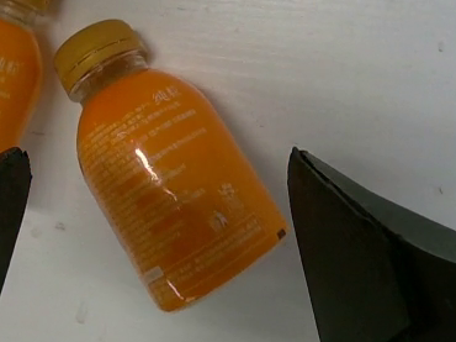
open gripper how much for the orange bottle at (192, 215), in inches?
Approx. 2.3 inches
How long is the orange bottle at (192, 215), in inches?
Approx. 4.5 inches
